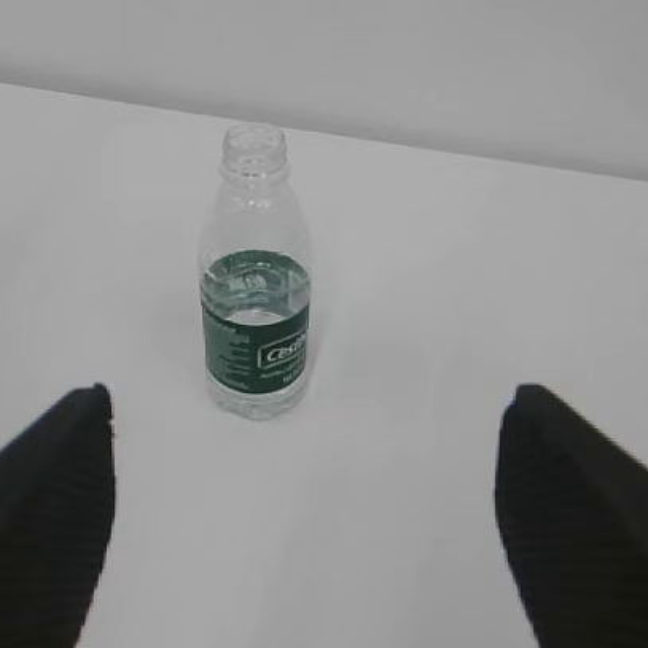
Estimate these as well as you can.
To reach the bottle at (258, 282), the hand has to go left.
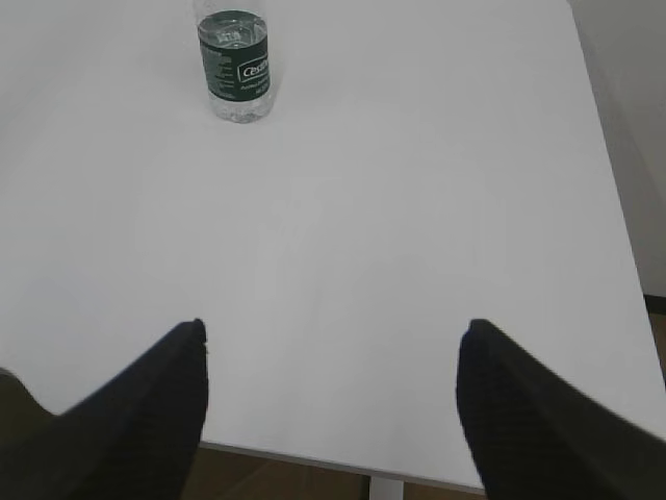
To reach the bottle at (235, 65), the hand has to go left.
